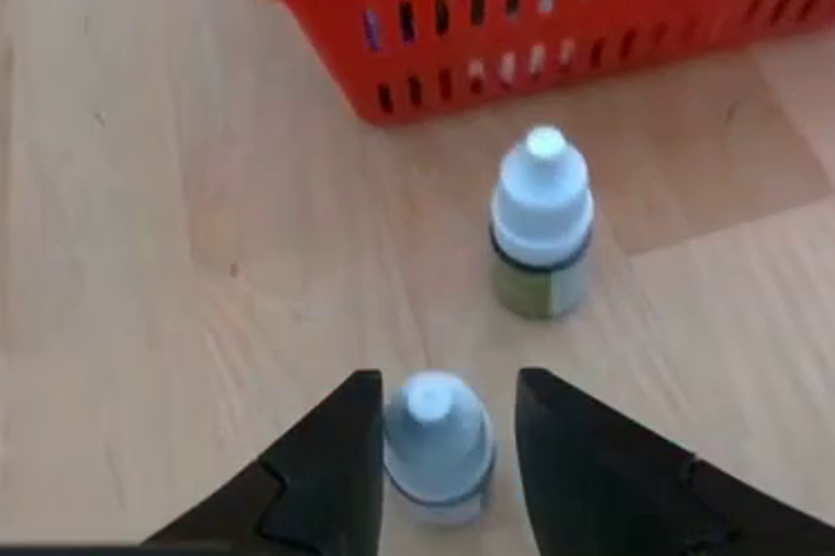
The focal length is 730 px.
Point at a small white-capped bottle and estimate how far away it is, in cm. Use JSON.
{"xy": [543, 206], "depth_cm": 12.2}
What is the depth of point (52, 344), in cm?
16.7
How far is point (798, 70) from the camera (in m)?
0.175
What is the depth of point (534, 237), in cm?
12.6
